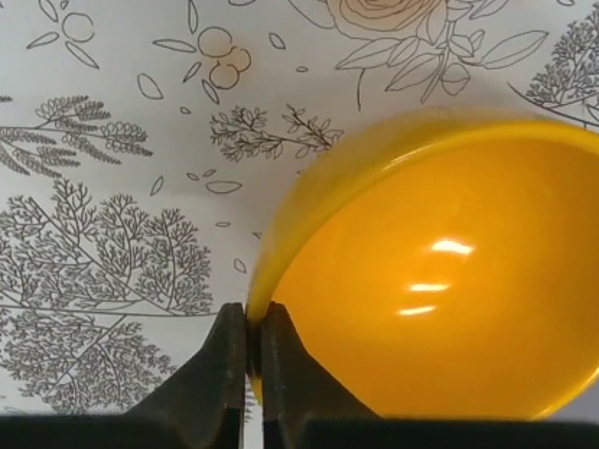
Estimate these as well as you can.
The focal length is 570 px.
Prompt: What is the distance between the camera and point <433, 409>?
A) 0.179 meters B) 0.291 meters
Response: A) 0.179 meters

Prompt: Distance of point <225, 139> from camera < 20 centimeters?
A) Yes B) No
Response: A) Yes

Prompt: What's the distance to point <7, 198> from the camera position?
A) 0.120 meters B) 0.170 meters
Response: B) 0.170 meters

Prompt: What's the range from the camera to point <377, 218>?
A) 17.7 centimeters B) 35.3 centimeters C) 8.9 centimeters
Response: A) 17.7 centimeters

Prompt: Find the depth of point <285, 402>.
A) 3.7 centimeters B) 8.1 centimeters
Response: B) 8.1 centimeters

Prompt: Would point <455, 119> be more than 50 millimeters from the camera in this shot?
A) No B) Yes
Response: B) Yes

